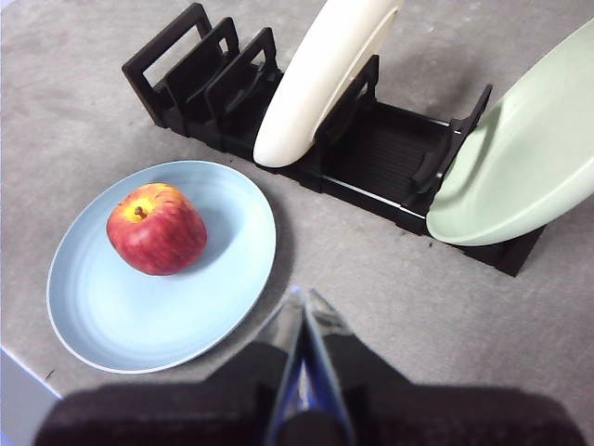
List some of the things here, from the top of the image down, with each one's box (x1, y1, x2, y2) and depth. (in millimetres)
- white plate: [253, 0, 404, 167]; 245 mm
- black dish rack: [123, 4, 544, 276]; 396 mm
- light green plate: [427, 20, 594, 245]; 306 mm
- light blue plate: [47, 161, 276, 374]; 350 mm
- red apple: [107, 183, 207, 275]; 314 mm

